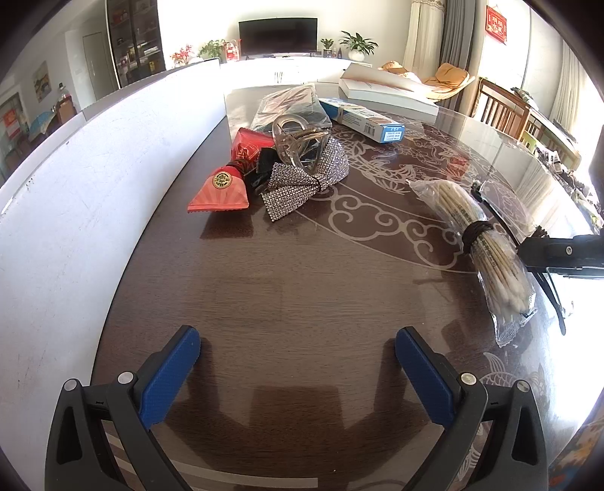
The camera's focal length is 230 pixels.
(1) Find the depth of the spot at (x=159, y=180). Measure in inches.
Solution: 6.8 inches
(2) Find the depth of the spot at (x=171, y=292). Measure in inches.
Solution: 4.9 inches
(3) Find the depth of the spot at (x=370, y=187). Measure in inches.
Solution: 7.1 inches
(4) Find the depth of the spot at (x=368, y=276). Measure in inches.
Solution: 5.2 inches
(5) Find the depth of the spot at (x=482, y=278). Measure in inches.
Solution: 4.5 inches
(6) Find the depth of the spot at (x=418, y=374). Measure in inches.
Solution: 3.1 inches
